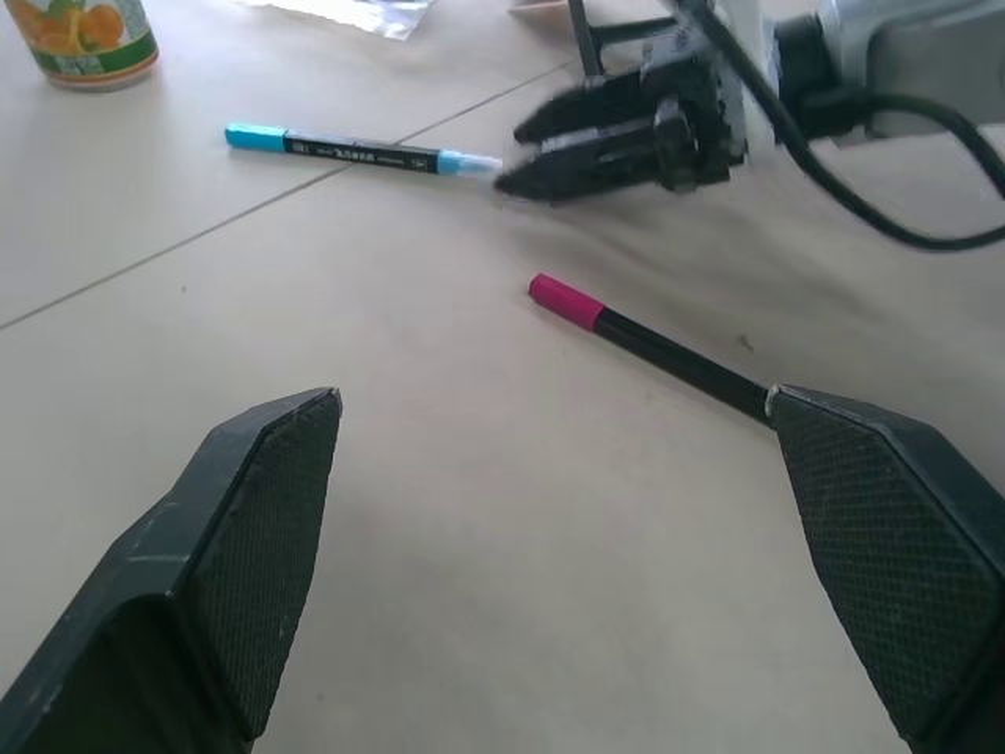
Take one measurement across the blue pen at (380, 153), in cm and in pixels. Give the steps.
True size ≈ 14.1 cm
Endpoints: (224, 134), (498, 169)
Size in pixels = √((498 - 224)² + (169 - 134)²) = 276 px
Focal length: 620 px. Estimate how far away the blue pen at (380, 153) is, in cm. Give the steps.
Distance from the camera = focal length × true size / size in pixels = 620 × 14.1 / 276 = 31.7 cm
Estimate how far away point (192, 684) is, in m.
0.060
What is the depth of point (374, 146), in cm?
30.2
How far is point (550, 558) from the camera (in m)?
0.174
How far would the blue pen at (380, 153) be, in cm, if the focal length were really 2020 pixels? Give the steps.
Distance from the camera = focal length × true size / size in pixels = 2020 × 14.1 / 276 = 103.2 cm
